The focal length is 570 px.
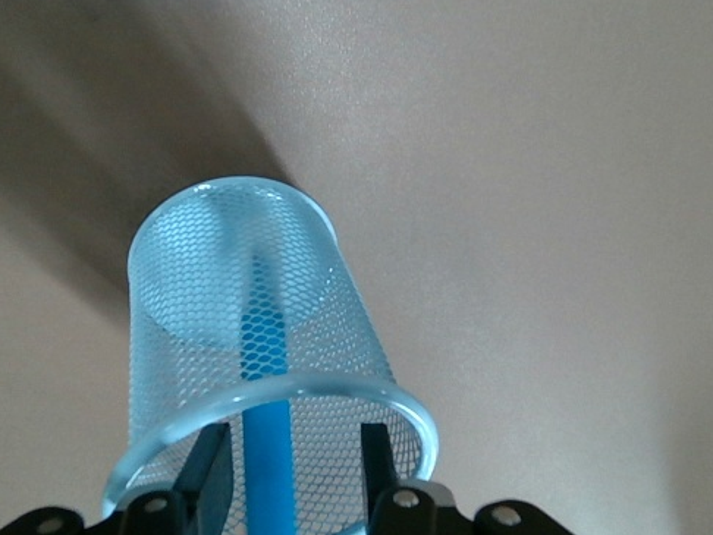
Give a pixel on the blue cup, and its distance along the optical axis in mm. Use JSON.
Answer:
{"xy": [244, 334], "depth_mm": 134}

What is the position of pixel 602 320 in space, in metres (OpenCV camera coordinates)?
(0.128, 0.027, 0.303)

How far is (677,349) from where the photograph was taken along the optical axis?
0.342 meters

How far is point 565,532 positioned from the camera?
107 mm

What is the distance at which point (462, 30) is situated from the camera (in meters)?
0.182

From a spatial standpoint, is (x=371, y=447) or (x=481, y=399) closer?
(x=371, y=447)

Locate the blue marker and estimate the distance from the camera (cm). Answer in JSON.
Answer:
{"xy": [263, 481], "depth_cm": 14.6}

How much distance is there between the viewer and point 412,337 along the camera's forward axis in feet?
0.884

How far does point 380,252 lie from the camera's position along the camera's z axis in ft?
0.758

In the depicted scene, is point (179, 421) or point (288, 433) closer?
point (179, 421)

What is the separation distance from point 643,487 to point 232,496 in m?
0.402

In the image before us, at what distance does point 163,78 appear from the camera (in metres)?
0.165

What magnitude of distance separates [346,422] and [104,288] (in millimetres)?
101

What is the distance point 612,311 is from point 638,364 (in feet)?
0.200

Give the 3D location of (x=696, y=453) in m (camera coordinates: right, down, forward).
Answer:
(0.256, 0.141, 0.442)

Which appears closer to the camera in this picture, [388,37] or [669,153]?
[388,37]

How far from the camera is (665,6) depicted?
0.653 feet

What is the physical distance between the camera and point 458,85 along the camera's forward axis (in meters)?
0.195
